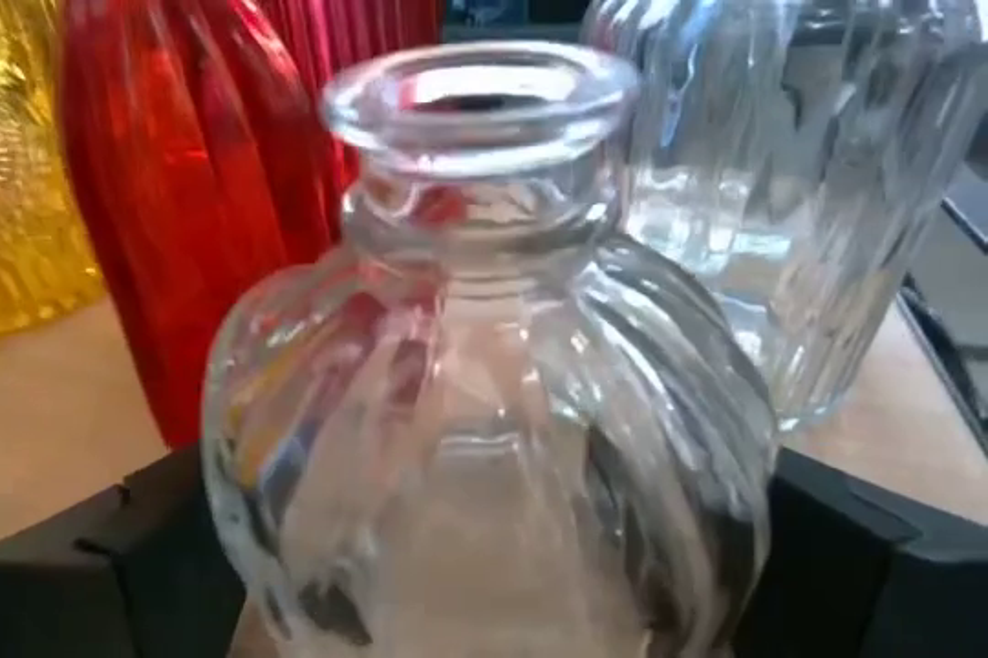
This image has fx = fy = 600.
Which half of the photo, right or left, would you crop off to keep the red vase at <193, 136>?
=> Right.
Relative to the red vase at <193, 136>, is steering to the left a move away from or toward it?
=> Toward.
